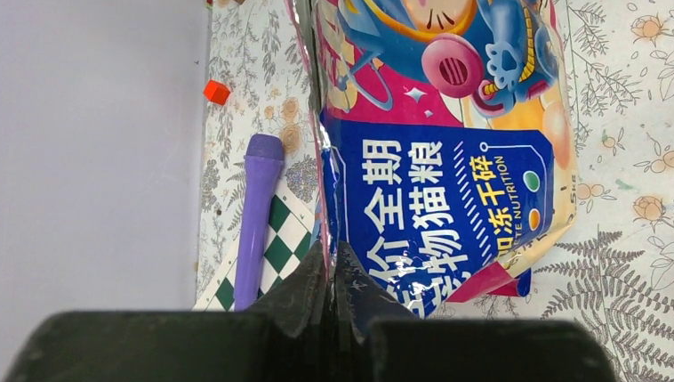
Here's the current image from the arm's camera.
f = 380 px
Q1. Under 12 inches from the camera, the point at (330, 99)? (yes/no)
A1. yes

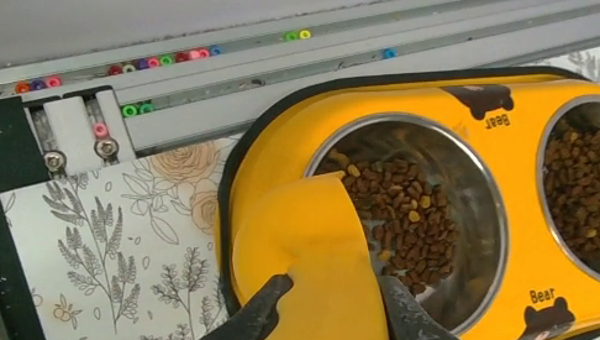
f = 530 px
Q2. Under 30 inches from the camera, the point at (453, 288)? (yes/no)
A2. yes

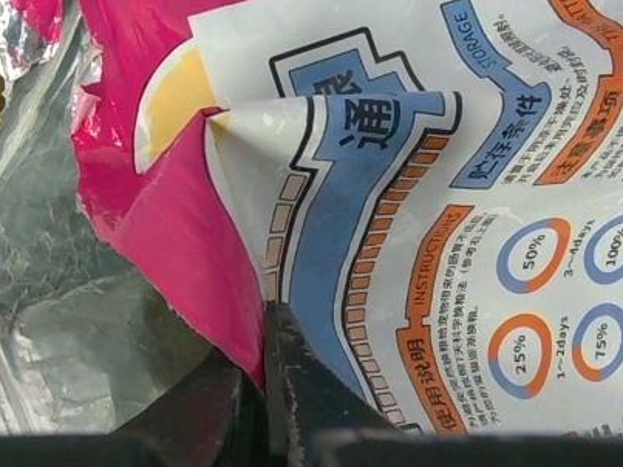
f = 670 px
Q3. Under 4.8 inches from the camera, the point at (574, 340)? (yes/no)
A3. no

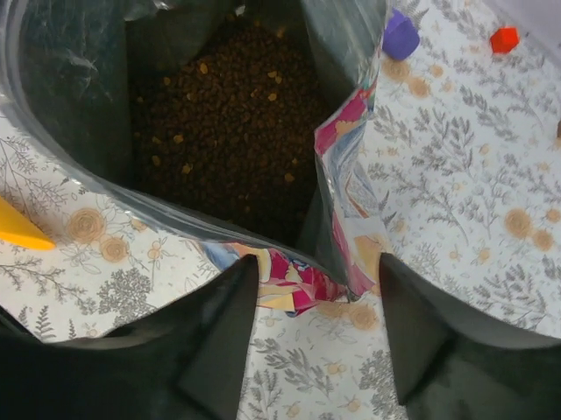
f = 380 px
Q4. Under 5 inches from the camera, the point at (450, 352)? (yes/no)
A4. yes

